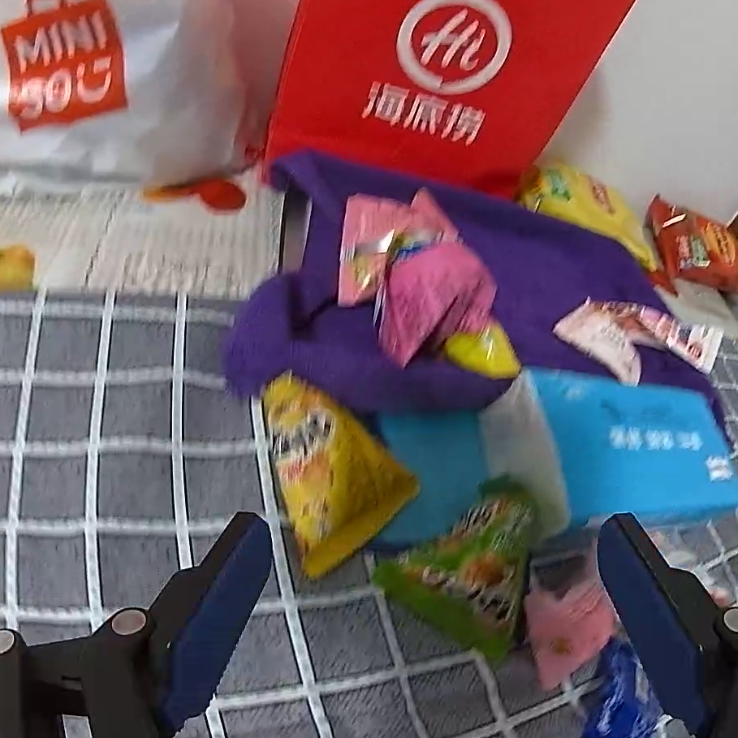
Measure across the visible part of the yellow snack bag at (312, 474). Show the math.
Physical size ≈ 6.8 cm
Opposite edges: (269, 429), (371, 537)
Size in pixels = sqrt((371 - 269)^2 + (537 - 429)^2) = 149 px
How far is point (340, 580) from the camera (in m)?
0.21
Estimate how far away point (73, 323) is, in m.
0.21
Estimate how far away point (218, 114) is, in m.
0.30
